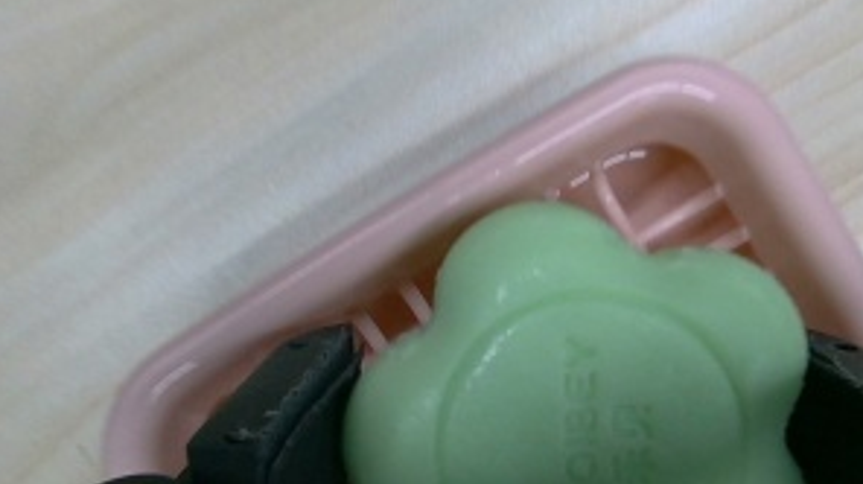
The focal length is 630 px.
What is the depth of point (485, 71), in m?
0.13
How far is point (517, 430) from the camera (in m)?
0.07
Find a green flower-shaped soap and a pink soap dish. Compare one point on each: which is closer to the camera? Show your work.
Green flower-shaped soap: at (564, 447), depth ≈ 7.3 cm
Pink soap dish: at (663, 150), depth ≈ 11.8 cm
Depths: 7.3 < 11.8
Closer to the camera: green flower-shaped soap
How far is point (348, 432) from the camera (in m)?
0.08
